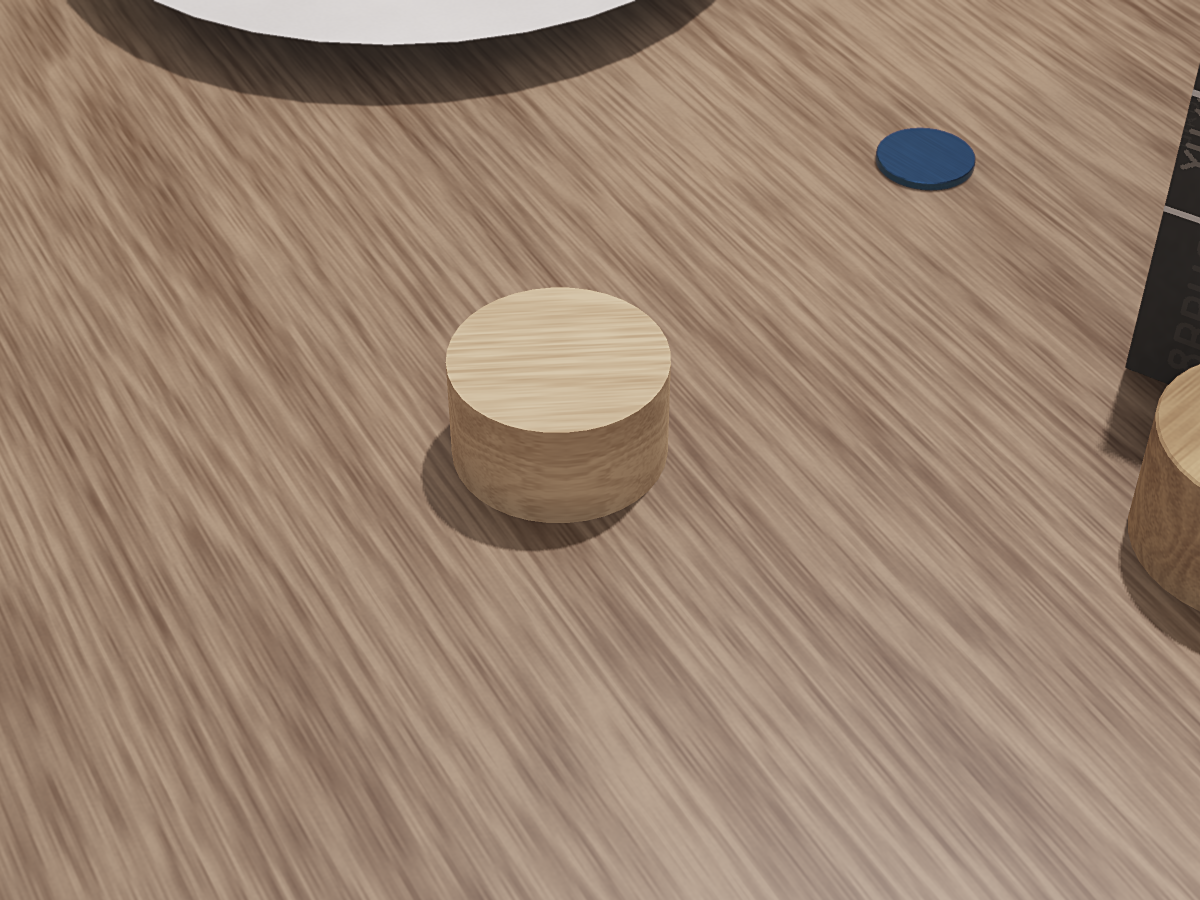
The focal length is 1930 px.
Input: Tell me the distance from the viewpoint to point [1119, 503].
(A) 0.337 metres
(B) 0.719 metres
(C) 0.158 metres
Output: A
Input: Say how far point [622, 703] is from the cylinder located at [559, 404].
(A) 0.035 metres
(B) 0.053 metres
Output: B
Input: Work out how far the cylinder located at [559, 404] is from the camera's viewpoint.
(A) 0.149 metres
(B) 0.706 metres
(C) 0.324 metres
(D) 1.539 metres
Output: C
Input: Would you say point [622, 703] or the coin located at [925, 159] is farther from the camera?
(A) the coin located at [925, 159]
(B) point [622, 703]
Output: A
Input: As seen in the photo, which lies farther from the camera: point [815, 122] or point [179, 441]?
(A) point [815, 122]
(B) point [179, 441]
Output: A
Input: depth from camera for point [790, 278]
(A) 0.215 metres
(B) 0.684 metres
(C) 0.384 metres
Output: C
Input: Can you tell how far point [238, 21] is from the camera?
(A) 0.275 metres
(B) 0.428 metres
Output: B
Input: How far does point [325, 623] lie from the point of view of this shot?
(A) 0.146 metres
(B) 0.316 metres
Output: B
